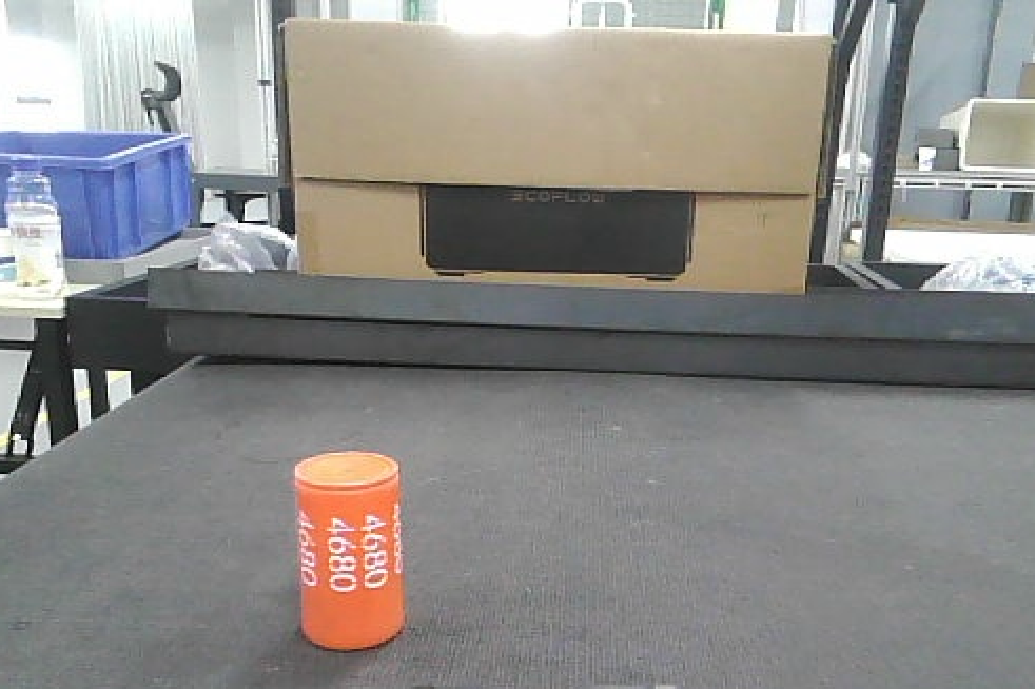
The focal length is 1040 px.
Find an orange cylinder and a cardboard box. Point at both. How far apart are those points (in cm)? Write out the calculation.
Orange cylinder: pixel (348, 548), depth ≈ 43.8 cm
Cardboard box: pixel (553, 154), depth ≈ 89.5 cm
Difference across the image ≈ 31.4 cm
Depth difference = 89.5 - 43.8 = 45.7 cm
Distance = √(difference across the image² + depth difference²) = √(31.4² + 45.7²) = 55.4 cm
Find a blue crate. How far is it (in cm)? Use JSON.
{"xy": [53, 178], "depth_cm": 145.3}
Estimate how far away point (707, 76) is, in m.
0.880
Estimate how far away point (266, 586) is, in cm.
51.5
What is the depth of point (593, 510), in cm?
62.2
